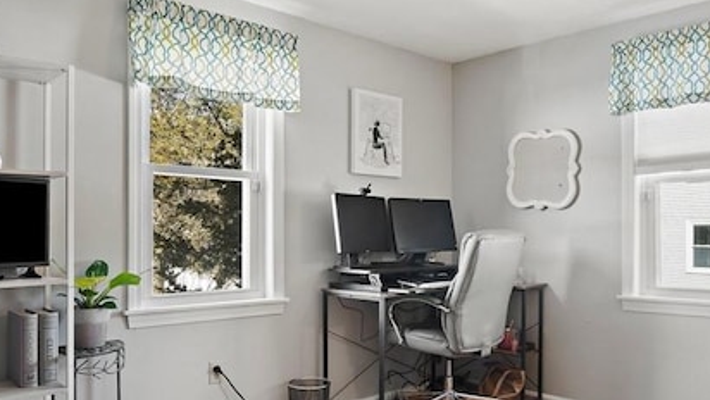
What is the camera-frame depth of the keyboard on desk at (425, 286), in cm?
368.6
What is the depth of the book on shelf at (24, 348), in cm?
246.9
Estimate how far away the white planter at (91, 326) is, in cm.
269.1
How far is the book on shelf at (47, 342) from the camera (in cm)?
251.0
